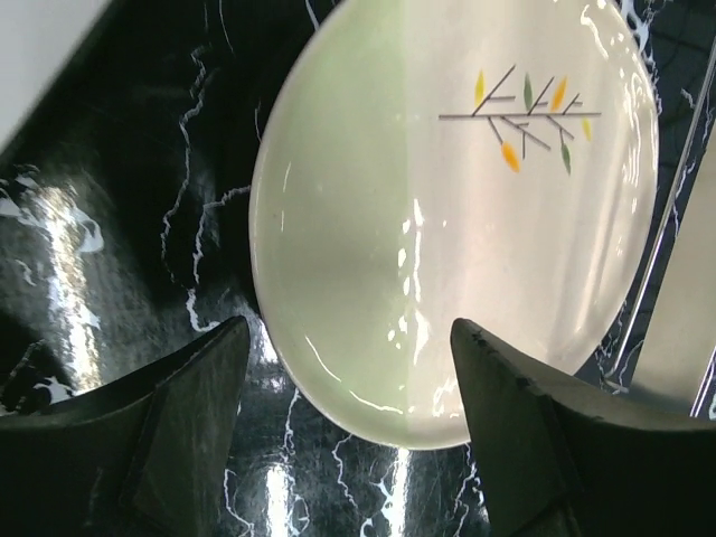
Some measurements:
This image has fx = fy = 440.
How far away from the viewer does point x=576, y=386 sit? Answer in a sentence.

In this image, the depth of point x=576, y=386 is roughly 8.8 centimetres.

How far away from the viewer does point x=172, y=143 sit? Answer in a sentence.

In this image, the depth of point x=172, y=143 is roughly 15.2 centimetres.

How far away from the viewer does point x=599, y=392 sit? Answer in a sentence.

In this image, the depth of point x=599, y=392 is roughly 8.8 centimetres.

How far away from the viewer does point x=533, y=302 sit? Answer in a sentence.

In this image, the depth of point x=533, y=302 is roughly 23.5 centimetres.

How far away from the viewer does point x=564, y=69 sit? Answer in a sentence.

In this image, the depth of point x=564, y=69 is roughly 19.8 centimetres.

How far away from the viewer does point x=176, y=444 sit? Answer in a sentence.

In this image, the depth of point x=176, y=444 is roughly 8.7 centimetres.

